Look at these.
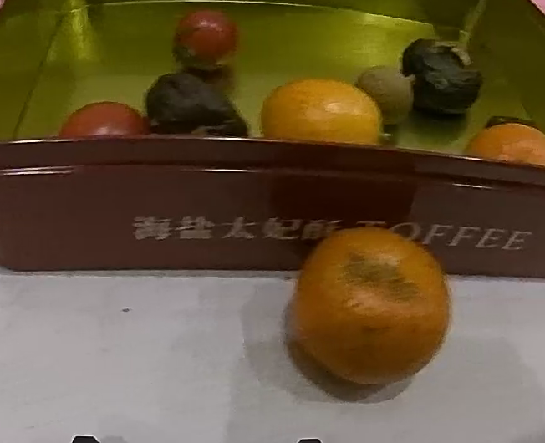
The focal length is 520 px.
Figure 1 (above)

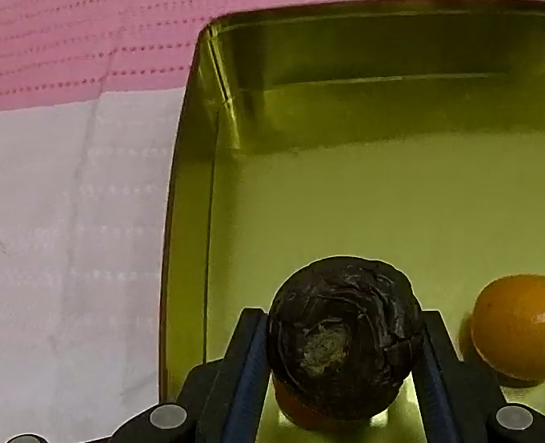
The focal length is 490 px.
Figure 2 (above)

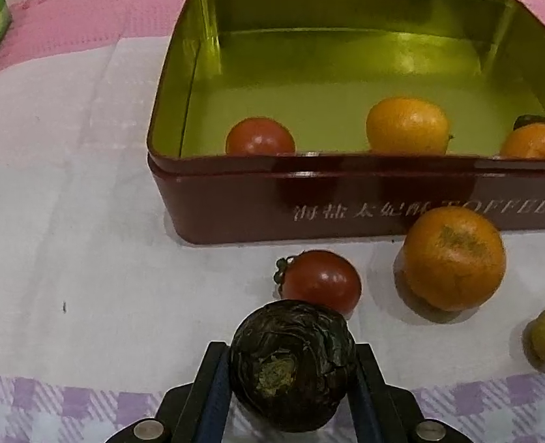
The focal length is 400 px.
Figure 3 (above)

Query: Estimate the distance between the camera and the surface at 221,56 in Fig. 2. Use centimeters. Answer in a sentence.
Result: It's about 20.0 cm away.
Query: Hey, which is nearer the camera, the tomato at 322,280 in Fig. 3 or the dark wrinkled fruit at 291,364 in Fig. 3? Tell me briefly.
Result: The dark wrinkled fruit, by the look of it.
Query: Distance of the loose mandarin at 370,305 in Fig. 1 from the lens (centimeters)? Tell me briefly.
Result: 11.8 cm, roughly.
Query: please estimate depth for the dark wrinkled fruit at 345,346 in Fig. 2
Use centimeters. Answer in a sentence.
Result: I'd say 10.3 cm.
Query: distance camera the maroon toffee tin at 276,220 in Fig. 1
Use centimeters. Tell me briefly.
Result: Maybe 13.7 cm.
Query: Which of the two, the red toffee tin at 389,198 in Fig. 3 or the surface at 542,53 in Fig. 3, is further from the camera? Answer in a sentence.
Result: The surface at 542,53 in Fig. 3 is the more distant one.
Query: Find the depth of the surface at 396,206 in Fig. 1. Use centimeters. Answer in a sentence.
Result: The surface at 396,206 in Fig. 1 sits about 13.6 cm away.
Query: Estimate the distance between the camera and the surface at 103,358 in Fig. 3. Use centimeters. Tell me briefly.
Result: Somewhere near 14.3 cm.
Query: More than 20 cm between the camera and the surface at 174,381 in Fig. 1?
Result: no
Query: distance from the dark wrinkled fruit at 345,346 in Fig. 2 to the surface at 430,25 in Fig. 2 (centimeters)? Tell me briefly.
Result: Just about 15.2 cm.
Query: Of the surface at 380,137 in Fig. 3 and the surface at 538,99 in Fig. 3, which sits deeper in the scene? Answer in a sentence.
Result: The surface at 538,99 in Fig. 3 is farther.
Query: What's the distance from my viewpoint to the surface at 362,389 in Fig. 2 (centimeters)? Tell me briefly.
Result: 10.2 cm or so.
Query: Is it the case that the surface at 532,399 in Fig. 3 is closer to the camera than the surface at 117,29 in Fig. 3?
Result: yes
